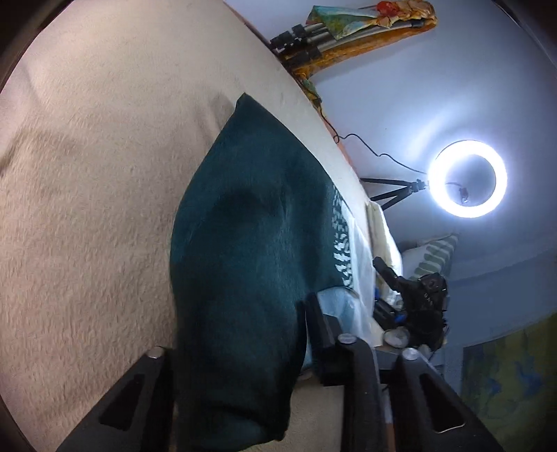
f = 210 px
camera depth of point (388,379)	6.2 cm
closer to camera (point (144,219) vs point (202,130))	Point (144,219)
nearer item, point (423,273) vs point (385,378)	Point (385,378)
point-to-point distance point (385,378)–point (423,273)	103.1 cm
